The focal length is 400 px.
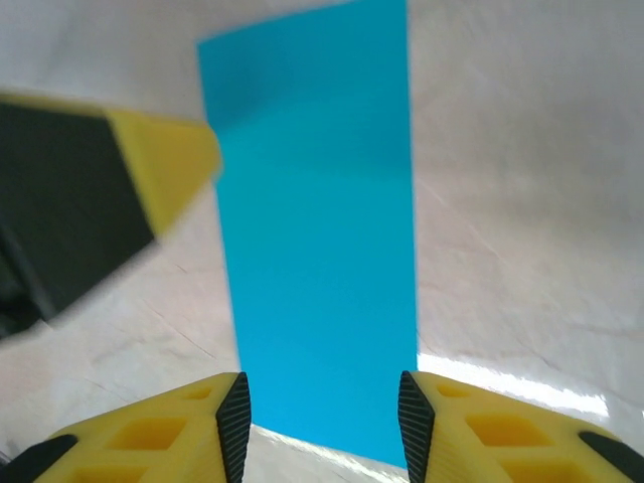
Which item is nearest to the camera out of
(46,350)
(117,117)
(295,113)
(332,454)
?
(117,117)

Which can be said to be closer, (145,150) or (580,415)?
(145,150)

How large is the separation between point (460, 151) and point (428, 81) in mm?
26

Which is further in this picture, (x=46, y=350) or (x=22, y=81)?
(x=46, y=350)

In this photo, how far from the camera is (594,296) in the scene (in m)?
0.121

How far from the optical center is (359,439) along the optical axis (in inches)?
7.09

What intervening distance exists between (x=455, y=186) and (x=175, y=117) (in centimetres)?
13.8

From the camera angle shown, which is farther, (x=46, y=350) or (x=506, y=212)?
(x=46, y=350)

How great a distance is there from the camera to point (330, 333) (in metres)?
0.175

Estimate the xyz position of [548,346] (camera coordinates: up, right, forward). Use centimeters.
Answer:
(-3.5, 7.7, 13.1)

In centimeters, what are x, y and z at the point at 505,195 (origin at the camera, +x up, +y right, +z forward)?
(1.5, 6.1, 12.8)

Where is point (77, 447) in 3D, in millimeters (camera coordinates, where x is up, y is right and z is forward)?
(-32, -37, 61)

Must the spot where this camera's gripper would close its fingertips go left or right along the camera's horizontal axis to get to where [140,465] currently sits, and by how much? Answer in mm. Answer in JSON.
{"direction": "left", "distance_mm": 28}

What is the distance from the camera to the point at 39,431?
373 millimetres

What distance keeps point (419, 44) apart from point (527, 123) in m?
0.044

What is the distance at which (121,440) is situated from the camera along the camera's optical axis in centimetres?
6.5

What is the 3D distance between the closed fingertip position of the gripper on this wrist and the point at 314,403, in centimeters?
10.5

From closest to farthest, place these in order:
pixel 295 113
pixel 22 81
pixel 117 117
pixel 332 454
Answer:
pixel 117 117 → pixel 295 113 → pixel 332 454 → pixel 22 81

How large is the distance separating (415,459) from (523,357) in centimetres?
7.6

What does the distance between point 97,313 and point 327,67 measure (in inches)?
9.07

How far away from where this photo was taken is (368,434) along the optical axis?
177mm

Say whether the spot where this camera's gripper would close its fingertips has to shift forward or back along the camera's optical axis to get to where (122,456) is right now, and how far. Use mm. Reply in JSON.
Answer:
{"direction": "back", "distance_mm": 34}

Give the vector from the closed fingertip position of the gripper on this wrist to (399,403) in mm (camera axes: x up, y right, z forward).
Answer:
(-3, 18, 0)

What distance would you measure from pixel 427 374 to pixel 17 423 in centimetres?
47.6

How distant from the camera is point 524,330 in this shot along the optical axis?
0.439ft

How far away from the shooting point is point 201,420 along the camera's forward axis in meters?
0.068

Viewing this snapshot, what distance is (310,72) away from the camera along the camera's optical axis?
0.153m
